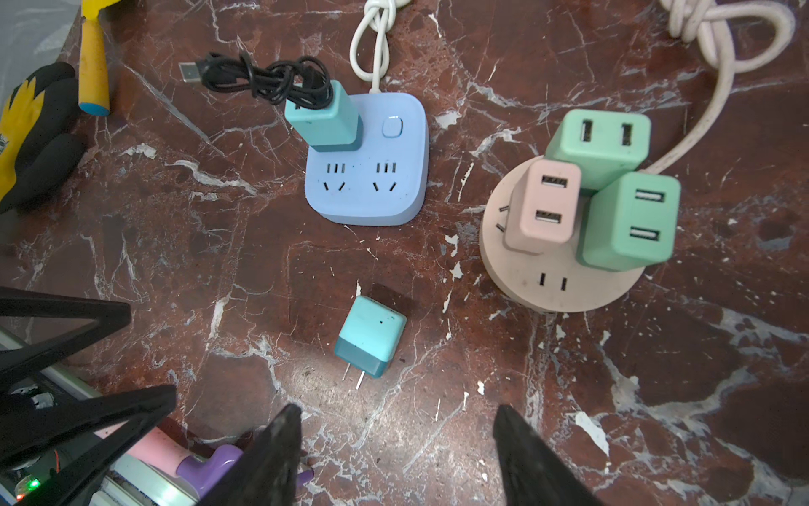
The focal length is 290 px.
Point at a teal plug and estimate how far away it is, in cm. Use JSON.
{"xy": [630, 218], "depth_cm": 13.8}
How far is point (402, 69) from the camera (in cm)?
26.5
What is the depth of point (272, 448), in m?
0.074
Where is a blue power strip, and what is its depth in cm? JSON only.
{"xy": [363, 187], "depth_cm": 22.2}
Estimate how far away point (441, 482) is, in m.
0.206
